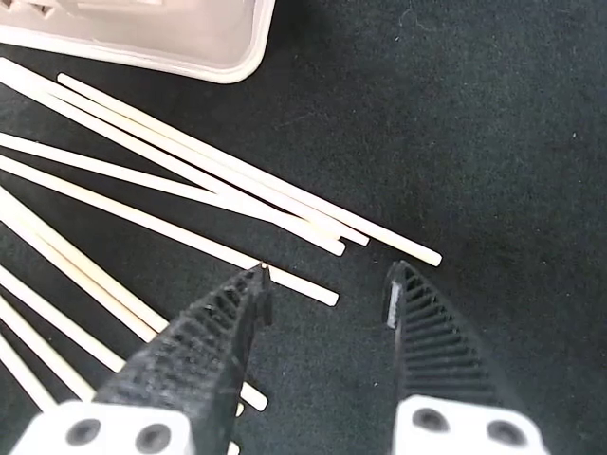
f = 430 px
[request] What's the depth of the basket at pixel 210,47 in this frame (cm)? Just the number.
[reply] 19.2
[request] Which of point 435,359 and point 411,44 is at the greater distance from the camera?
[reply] point 411,44
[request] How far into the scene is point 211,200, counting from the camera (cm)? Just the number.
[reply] 19.9
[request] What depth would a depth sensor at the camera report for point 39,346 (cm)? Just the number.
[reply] 19.7
